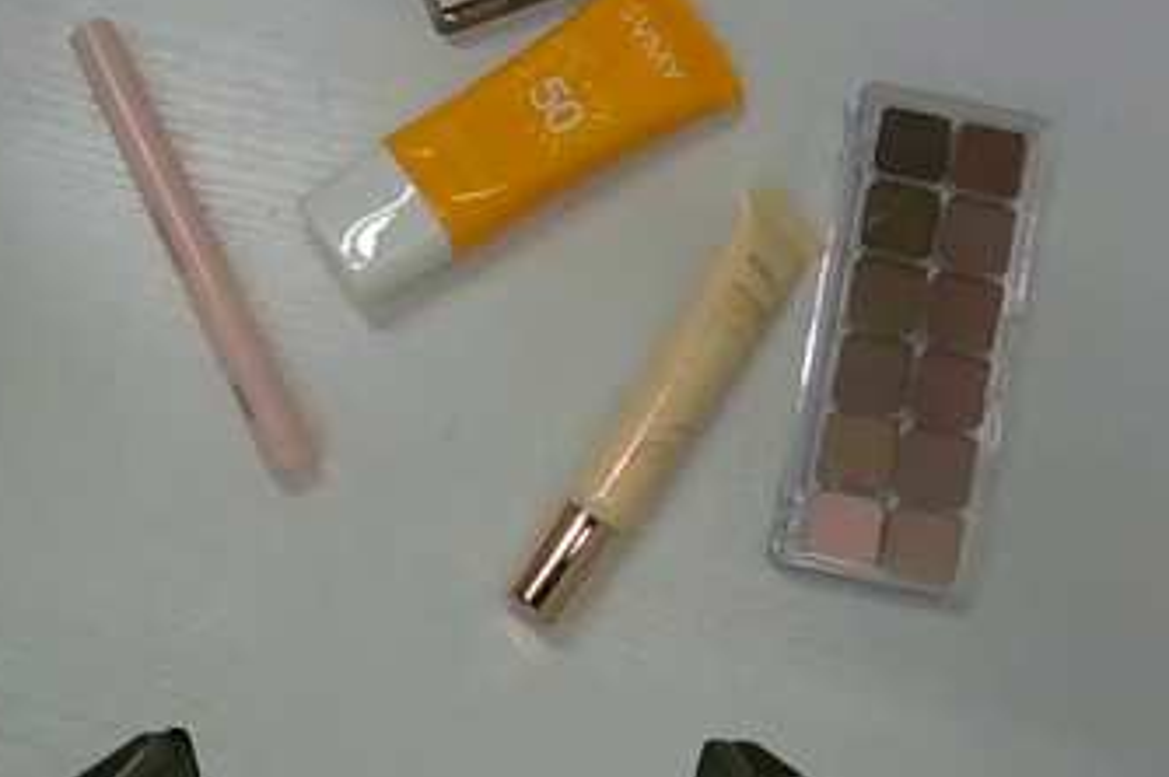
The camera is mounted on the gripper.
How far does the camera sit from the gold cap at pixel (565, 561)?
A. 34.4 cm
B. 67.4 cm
A.
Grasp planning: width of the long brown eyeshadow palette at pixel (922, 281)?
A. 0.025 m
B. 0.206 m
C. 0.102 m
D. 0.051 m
D.
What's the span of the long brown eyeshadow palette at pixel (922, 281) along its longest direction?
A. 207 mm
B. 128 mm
B.
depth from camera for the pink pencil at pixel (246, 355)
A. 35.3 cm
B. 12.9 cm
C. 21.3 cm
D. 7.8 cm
A.
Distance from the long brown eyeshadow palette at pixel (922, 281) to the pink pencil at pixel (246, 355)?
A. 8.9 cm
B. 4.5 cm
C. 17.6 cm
C.
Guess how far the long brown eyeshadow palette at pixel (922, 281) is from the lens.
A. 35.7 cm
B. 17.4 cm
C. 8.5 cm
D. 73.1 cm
A.
